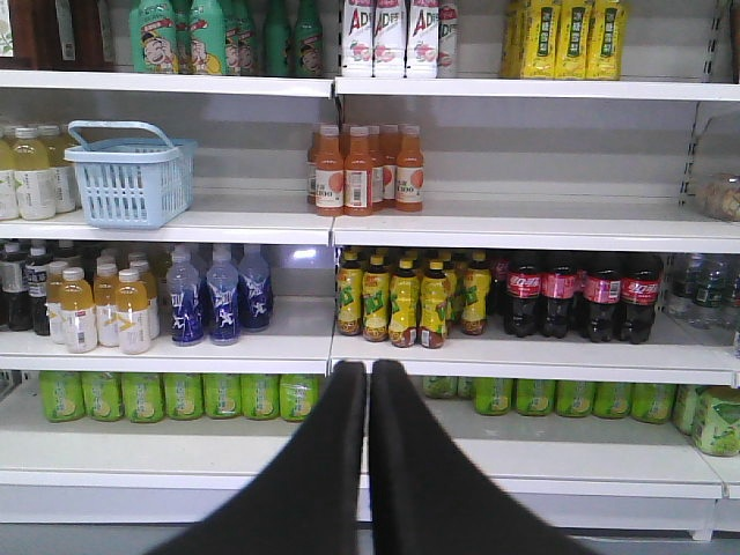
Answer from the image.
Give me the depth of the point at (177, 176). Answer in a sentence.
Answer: Relative to the camera, the point at (177, 176) sits at a depth of 4.0 feet.
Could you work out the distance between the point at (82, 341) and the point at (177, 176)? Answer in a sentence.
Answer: The straight-line distance between the point at (82, 341) and the point at (177, 176) is 1.4 feet.
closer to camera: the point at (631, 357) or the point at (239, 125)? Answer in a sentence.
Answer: Of the point at (631, 357) and the point at (239, 125), the shallower in depth is the point at (631, 357).
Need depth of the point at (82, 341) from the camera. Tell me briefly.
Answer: The depth of the point at (82, 341) is 4.1 feet.
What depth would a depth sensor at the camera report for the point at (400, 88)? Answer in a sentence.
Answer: The point at (400, 88) appears at a camera distance of 3.1 feet.
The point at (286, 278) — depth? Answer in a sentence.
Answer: The point at (286, 278) appears at a camera distance of 4.5 feet.
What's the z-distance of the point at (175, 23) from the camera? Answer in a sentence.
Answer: The distance from the camera to the point at (175, 23) comes out to 3.6 feet.
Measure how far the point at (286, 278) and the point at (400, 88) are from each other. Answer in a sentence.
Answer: The real-world distance between the point at (286, 278) and the point at (400, 88) is approximately 2.0 feet.
